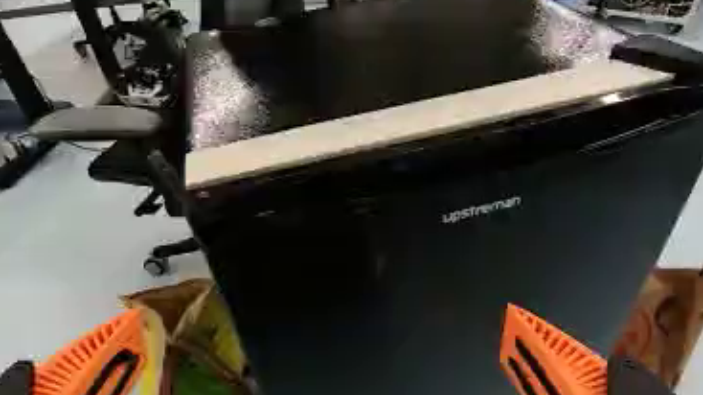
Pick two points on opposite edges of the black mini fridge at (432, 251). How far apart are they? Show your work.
Physical span ~ 44.2 cm
Edge pixels: (224, 294), (684, 201)
Apparent span = sqrt((684 - 224)**2 + (294 - 201)**2) = 469 px
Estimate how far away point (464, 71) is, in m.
0.43
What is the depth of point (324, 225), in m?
0.36
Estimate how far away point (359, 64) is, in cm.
47.9
